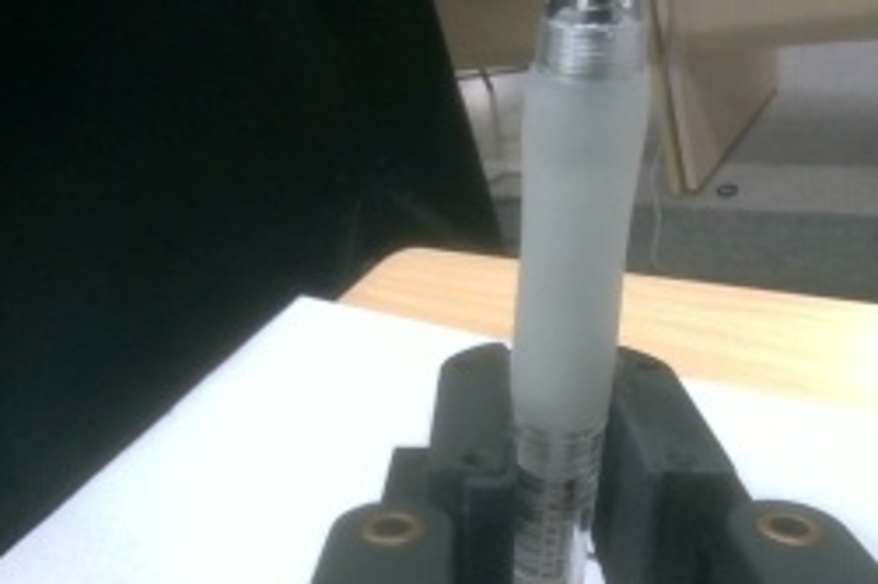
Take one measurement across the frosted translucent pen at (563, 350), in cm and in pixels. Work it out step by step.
Real size ≈ 1.0 cm
Endpoints: (515, 346), (613, 355)
Size in pixels = √((613 − 515)² + (355 − 346)²) = 98 px
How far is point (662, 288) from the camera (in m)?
0.455
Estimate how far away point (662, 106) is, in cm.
164.5
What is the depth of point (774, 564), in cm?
6.5
